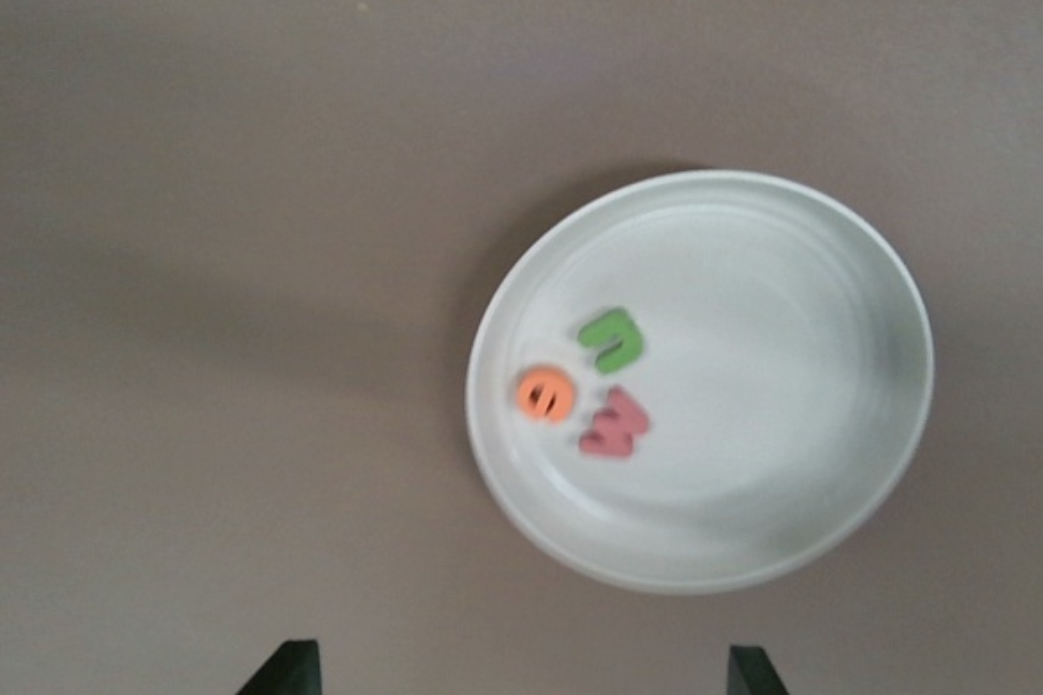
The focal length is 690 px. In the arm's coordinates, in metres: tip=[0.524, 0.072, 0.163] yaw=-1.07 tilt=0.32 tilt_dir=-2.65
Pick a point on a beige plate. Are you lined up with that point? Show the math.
Beige plate: pixel (786, 336)
Spot straight below the gripper: (548, 389)
Offset right in the picture: about 0.104 m
Offset up in the picture: about 0.024 m
Picture right, in the arm's axes = (cos(yaw), sin(yaw)) = (cos(-1.07), sin(-1.07)) = (0.480, -0.877)
Picture up, in the arm's axes = (-sin(yaw), cos(yaw)) = (0.877, 0.480)
Move = offset right * picture right + offset up * picture up = 0.104 * (0.480, -0.877) + 0.024 * (0.877, 0.480) = (0.071, -0.080) m
New position = tip + move = (0.524, 0.072) + (0.071, -0.080) = (0.595, -0.008) m
Distance to move = sqrt(0.071^2 + (-0.080)^2) = 0.107 m
Lined up (within 0.02 m)? 0.107 >= 0.02, so no
